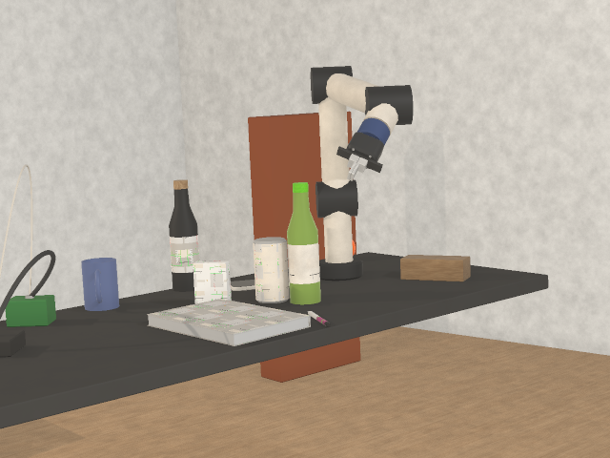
<question>7 metres: is the spot at (262, 229) farther than that from the camera? Return a boolean.</question>
<answer>false</answer>
<question>Work out how far the bottle seen at (183, 239) is from the block seen at (436, 267).</question>
<answer>approximately 0.53 metres</answer>
<question>How far back from the lens is the block seen at (436, 267)?</question>
<answer>approximately 2.21 metres</answer>
<question>In this image, which is closer: the can seen at (271, 270) or the spot at (73, 197)?</question>
<answer>the can seen at (271, 270)</answer>
